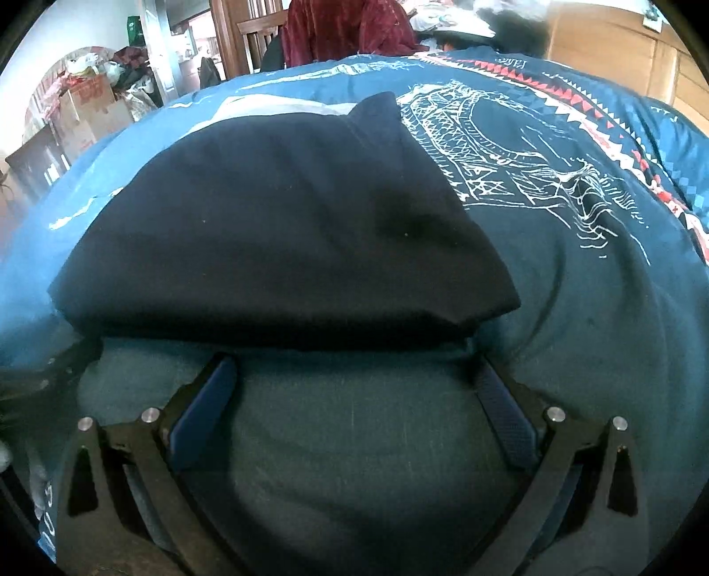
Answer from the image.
### I want to know how far pixel column 208, row 234 is from the camera.
12.5cm or so.

### I want to know how far pixel column 390, row 293 is from the camera.
10.0cm or so.

### I want to know how far pixel column 232, row 387 is from the camera.
9.7cm or so.

### I want to know how far pixel column 306, row 106 is from the camera.
28.3cm or so.

### I want to know how far pixel column 324, row 269 is from the camera.
11.2cm or so.

### I want to know how far pixel column 551, row 356 is from the camera.
8.6cm or so.

### depth of pixel column 481, row 393
It's roughly 8.8cm from the lens.

